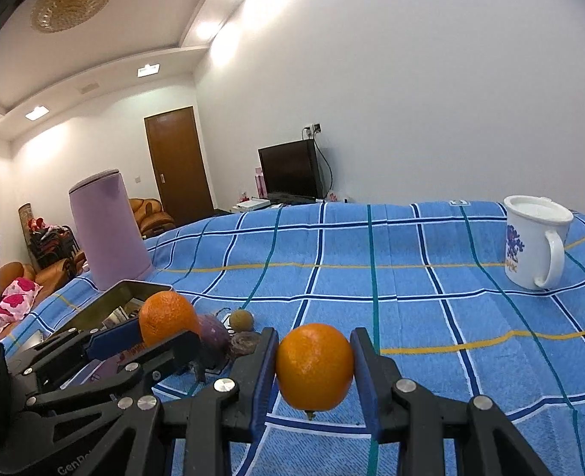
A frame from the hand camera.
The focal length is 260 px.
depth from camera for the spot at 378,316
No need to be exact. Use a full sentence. Relative to the camera, the spot at 378,316 sits at a depth of 25 cm.
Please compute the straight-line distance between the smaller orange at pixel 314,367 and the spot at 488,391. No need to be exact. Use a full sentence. Between the smaller orange at pixel 314,367 and the spot at 488,391, the distance is 15 cm.
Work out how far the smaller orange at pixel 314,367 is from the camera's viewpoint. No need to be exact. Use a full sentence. The camera sees the smaller orange at pixel 314,367 at a depth of 9 cm.
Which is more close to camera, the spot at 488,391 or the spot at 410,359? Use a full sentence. From the camera's viewpoint, the closer of the spot at 488,391 and the spot at 410,359 is the spot at 488,391.
